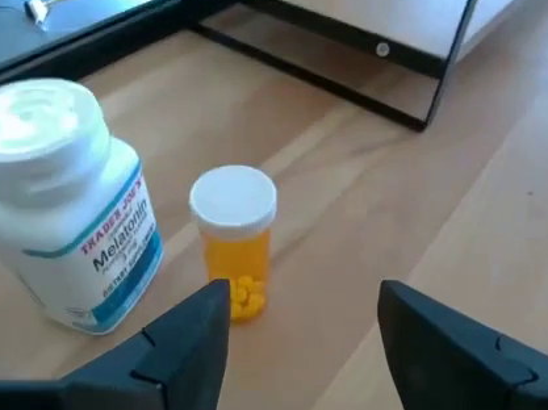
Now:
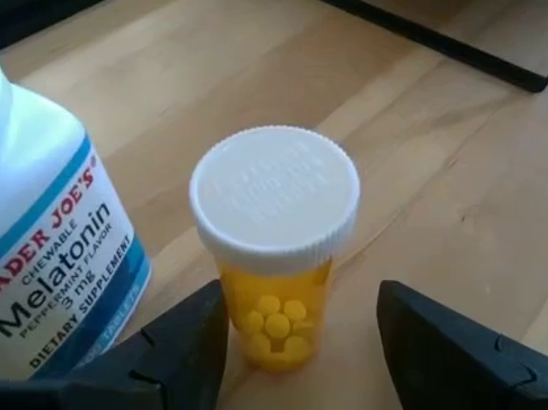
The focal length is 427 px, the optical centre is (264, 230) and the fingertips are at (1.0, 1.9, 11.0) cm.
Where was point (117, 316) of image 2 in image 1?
[144, 274]
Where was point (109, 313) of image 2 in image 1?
[142, 271]
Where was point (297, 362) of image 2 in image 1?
[256, 310]
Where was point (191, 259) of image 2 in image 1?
[187, 245]
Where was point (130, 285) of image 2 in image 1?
[153, 256]
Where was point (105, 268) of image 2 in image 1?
[142, 240]
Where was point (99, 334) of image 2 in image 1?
[136, 284]
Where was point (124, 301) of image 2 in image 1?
[149, 266]
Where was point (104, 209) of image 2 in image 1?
[144, 203]
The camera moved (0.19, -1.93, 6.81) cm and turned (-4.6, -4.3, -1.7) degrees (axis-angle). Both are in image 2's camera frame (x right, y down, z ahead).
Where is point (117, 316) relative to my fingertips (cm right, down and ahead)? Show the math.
Same point in image 1: (144, 274)
Lens distortion: small
Without the rotation = (144, 274) rotated by (4.6, 4.3, 1.7) degrees = (178, 236)
Disparity in y = 236 - 316 = -80 px
Pixels from centre = 236 - 230 = 6 px
Depth = (focal length × move down - pixels from centre × move ahead) / disparity = (427 × (-1.93) - 6 × 6.81) / (-80) = (-824.11 - 40.86) / (-80) = -864.97 / (-80) = 10.8 cm
Right of the camera = (x - centre x) × depth / focal length = (117 - 264) × 10.8 / 427 = -3.7 cm
Down from the camera = (y - centre y) × depth / focal length = (316 - 230) × 10.8 / 427 = 2.2 cm
From the fingertips = (right, down, depth) - fingertips = (-3.7, 2.2, 10.8) - (1.0, 1.9, 11.0) = (-4.7, 0.3, -0.2) cm
Between the fingers? maybe
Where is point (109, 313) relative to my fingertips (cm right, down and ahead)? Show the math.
Same point in image 1: (142, 271)
Lens distortion: small
Without the rotation = (142, 271) rotated by (4.6, 4.3, 1.7) degrees = (176, 233)
Disparity in y = 233 - 313 = -80 px
Pixels from centre = 233 - 230 = 3 px
Depth = (focal length × move down - pixels from centre × move ahead) / disparity = (427 × (-1.93) - 3 × 6.81) / (-80) = (-824.11 - 20.43) / (-80) = -844.54 / (-80) = 10.6 cm
Right of the camera = (x - centre x) × depth / focal length = (109 - 264) × 10.6 / 427 = -3.8 cm
Down from the camera = (y - centre y) × depth / focal length = (313 - 230) × 10.6 / 427 = 2.1 cm
From the fingertips = (right, down, depth) - fingertips = (-3.8, 2.1, 10.6) - (1.0, 1.9, 11.0) = (-4.8, 0.2, -0.4) cm
Between the fingers? maybe
